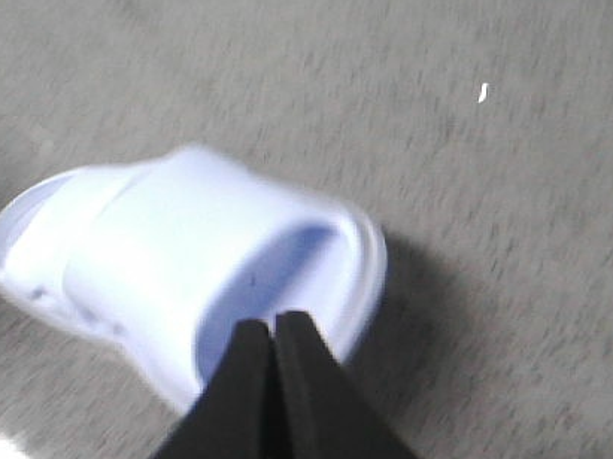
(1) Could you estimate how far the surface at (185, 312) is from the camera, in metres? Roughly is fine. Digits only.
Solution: 0.25
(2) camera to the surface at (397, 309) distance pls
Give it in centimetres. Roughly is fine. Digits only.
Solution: 32
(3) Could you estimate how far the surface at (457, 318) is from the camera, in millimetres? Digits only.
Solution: 305
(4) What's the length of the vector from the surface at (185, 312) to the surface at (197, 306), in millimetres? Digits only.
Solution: 5
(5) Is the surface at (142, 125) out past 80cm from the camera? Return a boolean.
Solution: False
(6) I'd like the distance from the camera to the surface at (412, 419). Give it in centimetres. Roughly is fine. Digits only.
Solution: 29
